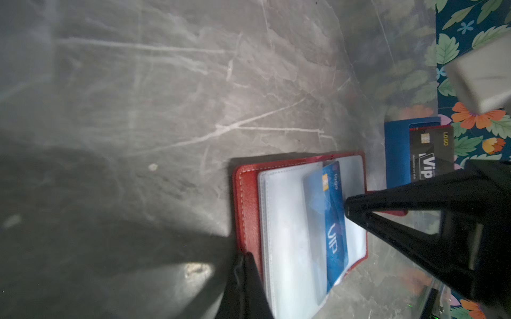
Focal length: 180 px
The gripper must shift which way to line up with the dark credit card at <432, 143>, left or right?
Right!
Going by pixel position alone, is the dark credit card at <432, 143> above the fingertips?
Yes.
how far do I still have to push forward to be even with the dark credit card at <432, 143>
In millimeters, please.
That'd be 141 mm.
